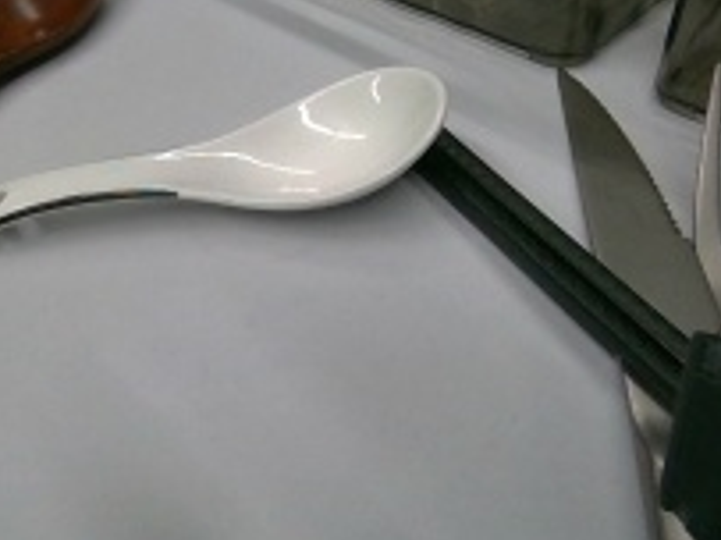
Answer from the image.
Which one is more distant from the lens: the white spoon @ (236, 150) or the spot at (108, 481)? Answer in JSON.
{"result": "white spoon @ (236, 150)"}
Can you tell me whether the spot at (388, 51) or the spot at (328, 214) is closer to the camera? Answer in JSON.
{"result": "spot at (328, 214)"}
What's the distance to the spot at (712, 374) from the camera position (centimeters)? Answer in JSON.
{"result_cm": 8.4}
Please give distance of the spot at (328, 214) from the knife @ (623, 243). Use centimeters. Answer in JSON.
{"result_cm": 6.7}
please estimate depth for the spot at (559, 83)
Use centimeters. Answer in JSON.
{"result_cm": 22.7}
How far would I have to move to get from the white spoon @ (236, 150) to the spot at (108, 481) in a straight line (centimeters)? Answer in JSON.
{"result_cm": 9.0}
